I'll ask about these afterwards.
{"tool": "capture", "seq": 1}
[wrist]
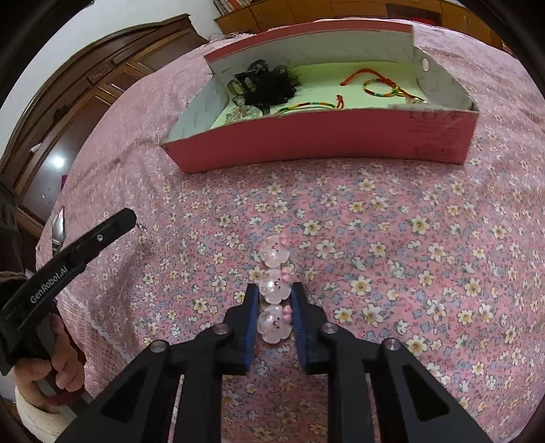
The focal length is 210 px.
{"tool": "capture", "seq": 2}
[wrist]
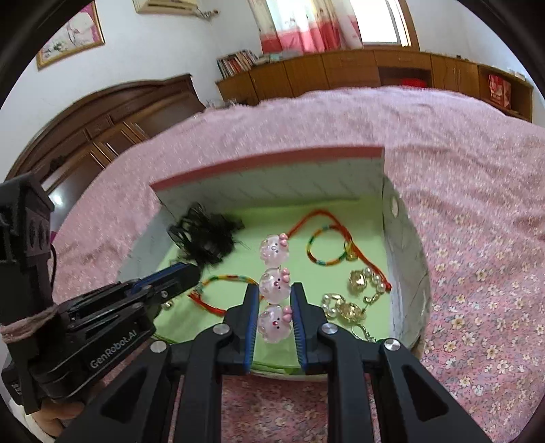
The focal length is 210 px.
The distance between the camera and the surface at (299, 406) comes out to 11 cm.
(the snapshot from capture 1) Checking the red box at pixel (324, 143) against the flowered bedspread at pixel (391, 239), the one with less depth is the flowered bedspread.
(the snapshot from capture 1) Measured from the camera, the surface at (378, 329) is 9 cm away.
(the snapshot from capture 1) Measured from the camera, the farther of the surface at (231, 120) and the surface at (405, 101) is the surface at (231, 120).
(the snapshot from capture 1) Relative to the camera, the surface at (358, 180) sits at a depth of 13 cm.
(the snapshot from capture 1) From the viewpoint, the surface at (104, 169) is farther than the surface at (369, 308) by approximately 24 cm.
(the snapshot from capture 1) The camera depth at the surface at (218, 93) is 24 cm.
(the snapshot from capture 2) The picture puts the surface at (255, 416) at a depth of 11 cm.
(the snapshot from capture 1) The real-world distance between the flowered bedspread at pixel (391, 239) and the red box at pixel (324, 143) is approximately 8 cm.
